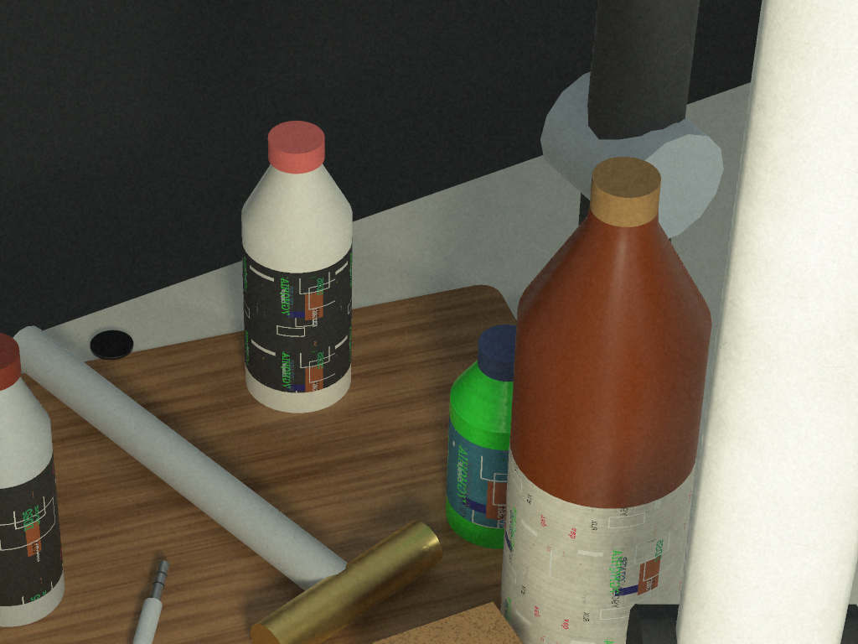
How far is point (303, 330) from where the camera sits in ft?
4.881

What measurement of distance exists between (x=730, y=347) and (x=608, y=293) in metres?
0.249

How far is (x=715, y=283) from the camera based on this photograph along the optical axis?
5.333 feet

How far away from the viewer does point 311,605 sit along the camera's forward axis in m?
1.374

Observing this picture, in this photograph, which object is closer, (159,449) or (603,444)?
(603,444)

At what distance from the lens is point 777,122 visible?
2.834 feet

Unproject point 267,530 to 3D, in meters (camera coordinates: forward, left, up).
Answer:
(1.419, 0.084, -0.108)

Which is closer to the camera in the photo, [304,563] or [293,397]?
[304,563]

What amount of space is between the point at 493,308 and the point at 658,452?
38.1 centimetres

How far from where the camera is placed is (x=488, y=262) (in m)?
1.635

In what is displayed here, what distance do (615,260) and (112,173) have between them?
0.826 m

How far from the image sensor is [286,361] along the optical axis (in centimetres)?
150.2

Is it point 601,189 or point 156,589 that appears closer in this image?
point 601,189

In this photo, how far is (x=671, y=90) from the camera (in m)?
1.408

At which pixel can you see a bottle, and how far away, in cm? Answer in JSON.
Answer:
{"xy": [297, 277], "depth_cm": 146.3}

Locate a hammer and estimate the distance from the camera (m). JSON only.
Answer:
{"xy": [239, 506], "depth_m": 1.431}

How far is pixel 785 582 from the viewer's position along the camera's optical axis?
39.33 inches

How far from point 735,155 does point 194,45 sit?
0.419 metres

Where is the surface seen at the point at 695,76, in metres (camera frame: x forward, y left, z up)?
(2.227, -0.218, 0.200)
